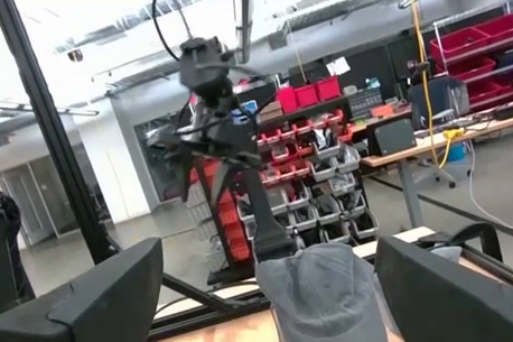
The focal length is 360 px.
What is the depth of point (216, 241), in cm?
306.6
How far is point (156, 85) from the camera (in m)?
5.55
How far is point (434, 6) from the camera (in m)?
4.87
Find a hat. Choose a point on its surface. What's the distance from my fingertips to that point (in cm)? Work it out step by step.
Where the fingertips would meet: at (267, 250), depth ~ 10.9 cm
Hat: at (316, 283), depth ~ 48.1 cm
Ahead = object depth - fingertip depth = 48.1 - 10.9 = 37.2 cm
Right of the fingertips ~ 10.2 cm
Down from the fingertips ~ 10.7 cm
Distance = sqrt(ahead**2 + right**2 + down**2) = sqrt(37.2**2 + 10.2**2 + 10.7**2) = 40.0 cm
